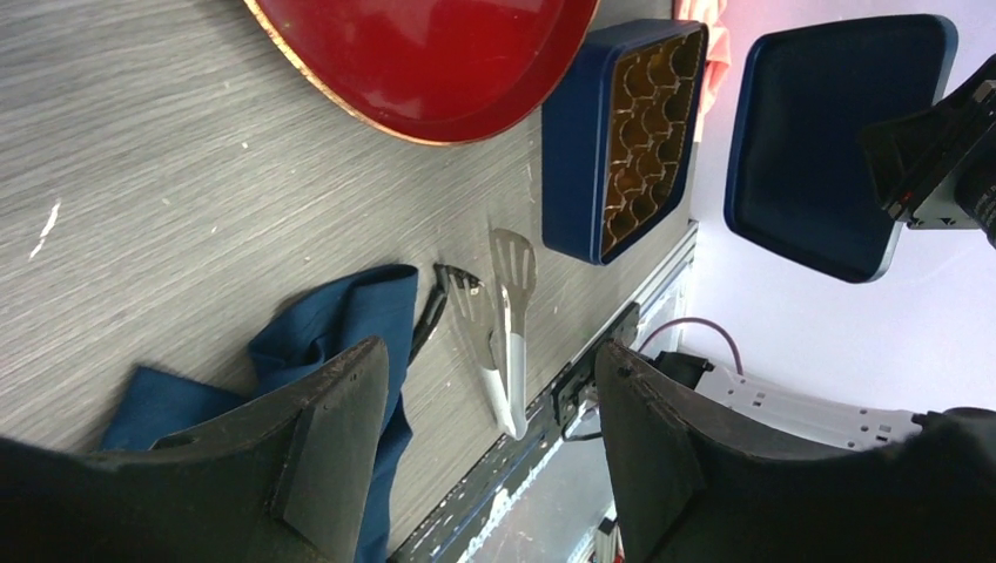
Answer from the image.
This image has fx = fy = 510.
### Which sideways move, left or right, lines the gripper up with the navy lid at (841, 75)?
right

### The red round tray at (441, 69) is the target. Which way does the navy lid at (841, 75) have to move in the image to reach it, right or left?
left

